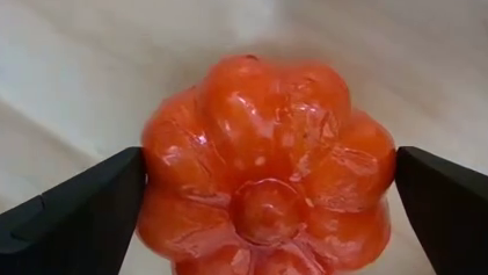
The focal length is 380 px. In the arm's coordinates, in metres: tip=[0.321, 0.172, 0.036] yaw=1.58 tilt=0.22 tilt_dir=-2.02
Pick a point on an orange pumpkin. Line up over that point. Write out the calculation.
Orange pumpkin: pixel (267, 185)
Going straight down, the gripper lands at: (280, 167)
Offset right in the image ≈ -0.002 m
Offset up in the image ≈ 0.002 m
Image right, in the arm's axes = (cos(yaw), sin(yaw)) = (cos(1.58), sin(1.58)) = (-0.009, 1.000)
Image up, in the arm's axes = (-sin(yaw), cos(yaw)) = (-1.000, -0.009)
Move = offset right × image right + offset up × image up = -0.002 × (-0.009, 1.000) + 0.002 × (-1.000, -0.009) = (-0.002, -0.002) m
Goal = tip + move = (0.321, 0.172) + (-0.002, -0.002) = (0.319, 0.170) m
Distance to move = √((-0.002)² + (-0.002)²) = 0.003 m
Already lined up (within 0.02 m)? 0.003 < 0.02, so yes
